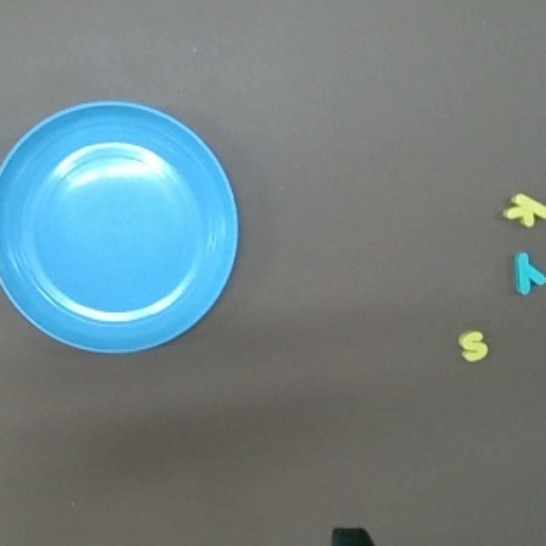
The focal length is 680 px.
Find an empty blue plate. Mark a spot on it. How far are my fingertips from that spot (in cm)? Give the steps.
Where the fingertips would meet: pixel (133, 544), depth ≈ 16.4 cm
Empty blue plate: pixel (113, 227), depth ≈ 54.9 cm
Ahead = object depth - fingertip depth = 54.9 - 16.4 = 38.5 cm
Right of the fingertips ≈ -4.0 cm
Down from the fingertips ≈ -11.0 cm
Total distance = sqrt(ahead^2 + right^2 + down^2) = sqrt(38.5^2 + (-4.0)^2 + (-11.0)^2) = 40.2 cm
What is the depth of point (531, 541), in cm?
59.3
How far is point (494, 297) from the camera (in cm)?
56.6
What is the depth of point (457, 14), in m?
0.536
